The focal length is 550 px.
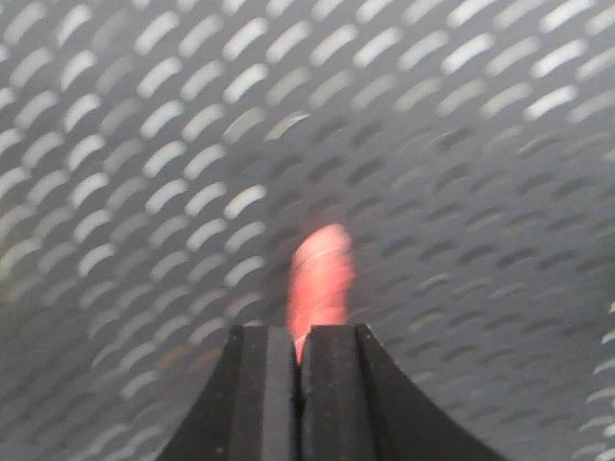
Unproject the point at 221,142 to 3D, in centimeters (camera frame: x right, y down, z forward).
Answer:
(-3.4, -3.5, 21.8)

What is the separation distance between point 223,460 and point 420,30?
0.571ft

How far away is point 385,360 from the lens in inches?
3.66

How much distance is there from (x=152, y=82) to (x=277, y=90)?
0.159ft

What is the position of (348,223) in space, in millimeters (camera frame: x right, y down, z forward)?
(17, -3, 229)

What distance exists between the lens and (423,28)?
0.201 m

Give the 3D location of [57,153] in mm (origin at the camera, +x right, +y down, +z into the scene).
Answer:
(-102, -31, 222)

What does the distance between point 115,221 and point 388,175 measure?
0.379 feet

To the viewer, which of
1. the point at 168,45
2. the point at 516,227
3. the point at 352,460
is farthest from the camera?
the point at 516,227

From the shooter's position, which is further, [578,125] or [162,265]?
[162,265]

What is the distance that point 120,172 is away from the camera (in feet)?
0.734

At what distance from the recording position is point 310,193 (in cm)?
22.5

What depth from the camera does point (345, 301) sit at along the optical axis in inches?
9.59

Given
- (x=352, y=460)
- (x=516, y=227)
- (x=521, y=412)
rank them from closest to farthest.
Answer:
1. (x=352, y=460)
2. (x=516, y=227)
3. (x=521, y=412)

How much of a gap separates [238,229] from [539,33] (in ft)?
0.450

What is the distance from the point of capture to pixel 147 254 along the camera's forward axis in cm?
23.7

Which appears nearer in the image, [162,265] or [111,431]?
[162,265]

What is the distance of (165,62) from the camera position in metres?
0.208

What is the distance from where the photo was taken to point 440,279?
0.238 meters

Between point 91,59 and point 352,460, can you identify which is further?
point 91,59

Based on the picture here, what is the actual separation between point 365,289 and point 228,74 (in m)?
0.107

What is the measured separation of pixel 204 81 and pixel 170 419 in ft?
0.537

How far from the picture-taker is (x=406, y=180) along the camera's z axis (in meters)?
0.221
